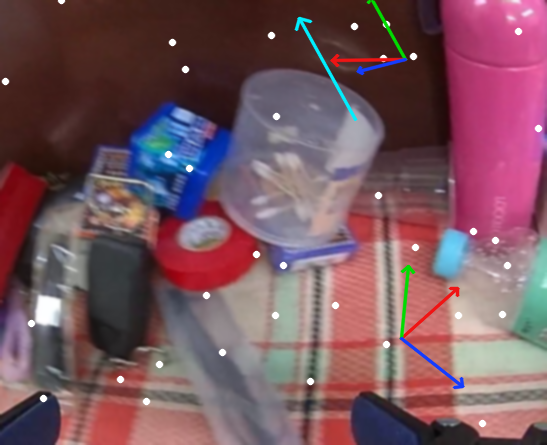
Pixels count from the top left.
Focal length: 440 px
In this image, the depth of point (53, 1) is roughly 0.27 metres.
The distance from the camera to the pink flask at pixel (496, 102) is 0.22 metres.
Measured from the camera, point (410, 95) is 0.31 metres away.
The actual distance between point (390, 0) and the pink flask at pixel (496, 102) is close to 0.09 metres.
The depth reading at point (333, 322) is 0.29 metres.
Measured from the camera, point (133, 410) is 0.27 metres away.
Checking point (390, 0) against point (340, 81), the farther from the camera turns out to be point (340, 81).
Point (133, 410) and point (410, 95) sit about 0.29 metres from each other.
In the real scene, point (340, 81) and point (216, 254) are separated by 0.15 metres, point to point.
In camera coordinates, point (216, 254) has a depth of 0.29 metres.
